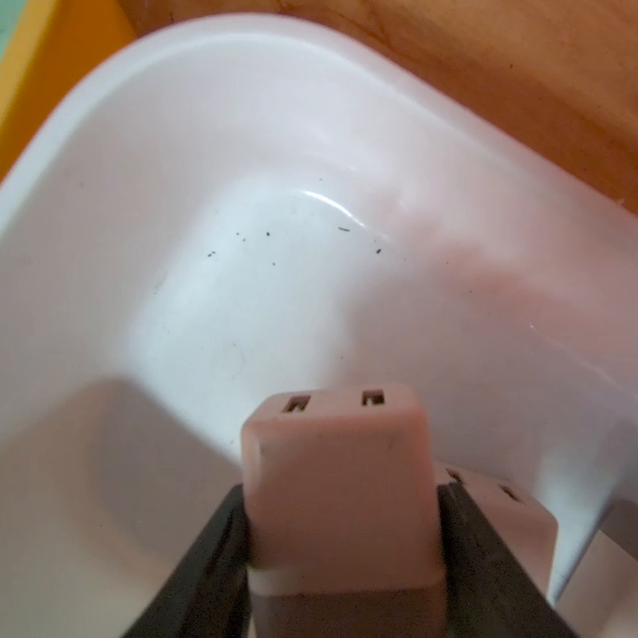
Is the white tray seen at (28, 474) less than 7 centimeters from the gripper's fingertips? No.
